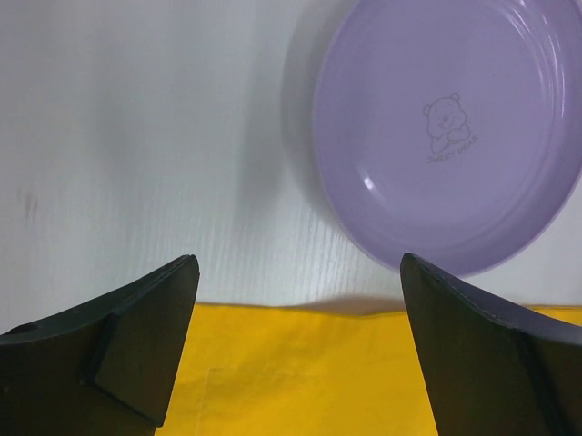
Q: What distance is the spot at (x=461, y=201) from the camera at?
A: About 25.2 cm.
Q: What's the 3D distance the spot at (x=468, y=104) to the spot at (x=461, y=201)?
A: About 6.6 cm.
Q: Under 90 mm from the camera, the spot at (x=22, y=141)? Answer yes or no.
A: No.
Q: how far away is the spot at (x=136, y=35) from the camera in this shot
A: About 18.6 cm.
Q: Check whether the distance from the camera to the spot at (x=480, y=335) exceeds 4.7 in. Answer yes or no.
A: No.
